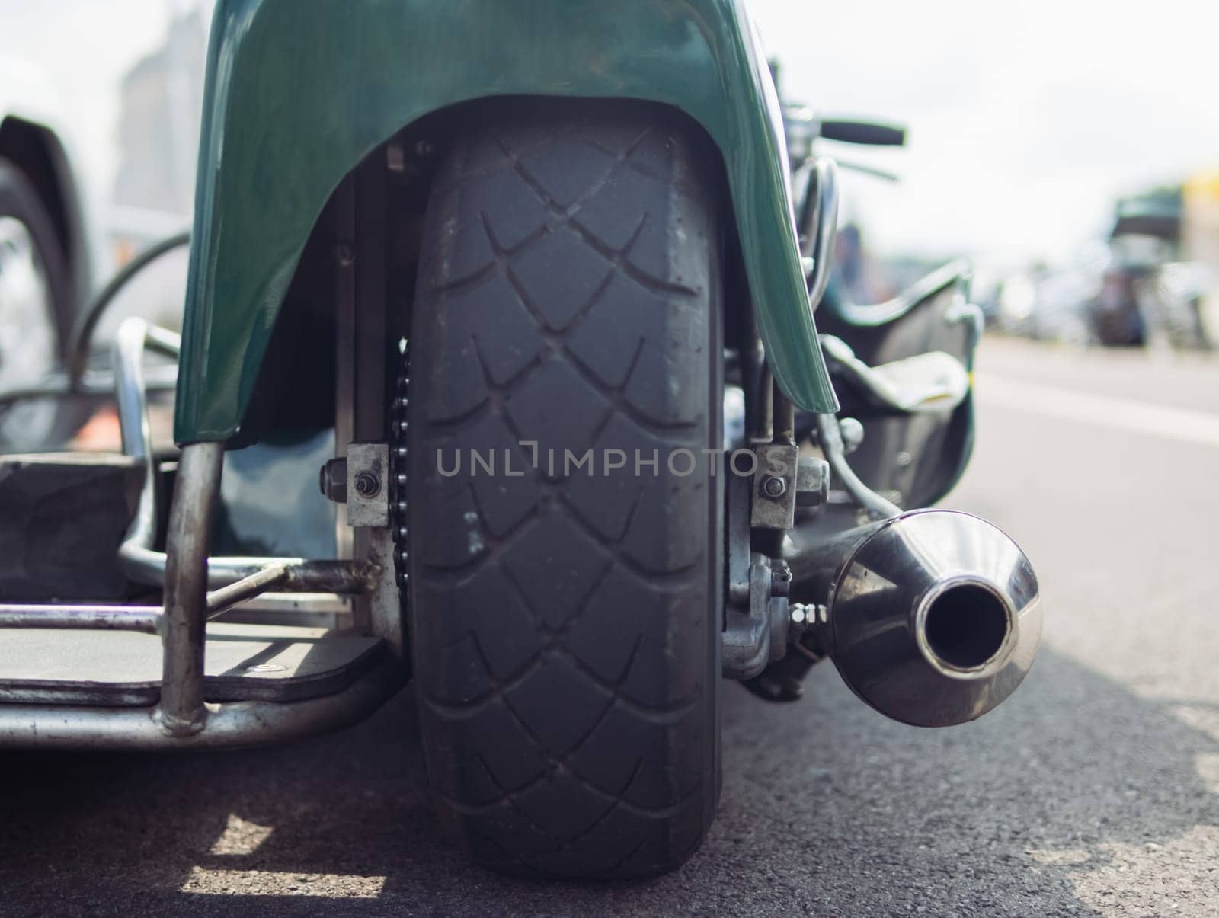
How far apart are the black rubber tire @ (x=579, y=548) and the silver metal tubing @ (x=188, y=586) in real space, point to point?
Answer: About 25.9 centimeters
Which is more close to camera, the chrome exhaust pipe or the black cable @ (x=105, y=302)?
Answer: The chrome exhaust pipe
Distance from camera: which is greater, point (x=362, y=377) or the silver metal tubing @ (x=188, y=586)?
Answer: Point (x=362, y=377)
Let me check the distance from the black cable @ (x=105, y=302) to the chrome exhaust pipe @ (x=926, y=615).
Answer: About 126.9 centimeters
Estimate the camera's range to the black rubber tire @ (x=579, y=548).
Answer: About 113.8 centimeters
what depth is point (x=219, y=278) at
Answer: About 116.4 centimeters
